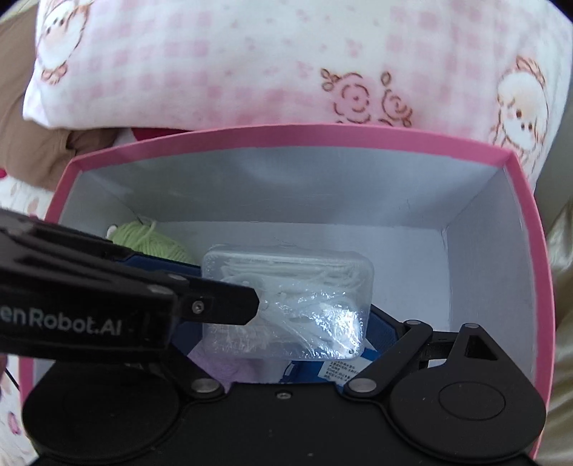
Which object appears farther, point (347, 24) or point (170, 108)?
point (170, 108)

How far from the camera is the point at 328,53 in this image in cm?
16.6

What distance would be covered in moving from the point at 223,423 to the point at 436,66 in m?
0.24

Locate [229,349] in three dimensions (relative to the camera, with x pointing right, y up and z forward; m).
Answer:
(-0.024, -0.046, 0.114)

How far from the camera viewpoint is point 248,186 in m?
0.17

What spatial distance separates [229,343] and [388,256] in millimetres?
137

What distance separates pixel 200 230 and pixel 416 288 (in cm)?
18.4

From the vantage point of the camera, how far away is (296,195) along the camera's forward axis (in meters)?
0.17

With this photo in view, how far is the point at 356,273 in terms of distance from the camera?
0.12 m

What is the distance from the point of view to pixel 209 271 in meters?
0.12

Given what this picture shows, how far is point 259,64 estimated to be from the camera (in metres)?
0.18

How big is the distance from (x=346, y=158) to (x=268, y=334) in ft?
0.31

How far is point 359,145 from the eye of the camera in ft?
0.40

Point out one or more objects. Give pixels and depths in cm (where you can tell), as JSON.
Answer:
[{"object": "Pink Box", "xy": [287, 131], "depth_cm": 11.8}, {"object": "clear packet", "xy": [304, 287]}]

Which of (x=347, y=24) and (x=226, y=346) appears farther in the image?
(x=347, y=24)

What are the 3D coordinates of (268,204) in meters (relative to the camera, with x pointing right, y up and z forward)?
(-0.010, 0.031, 0.188)

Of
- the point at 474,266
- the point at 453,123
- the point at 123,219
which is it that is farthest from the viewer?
the point at 123,219

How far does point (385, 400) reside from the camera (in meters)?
0.05
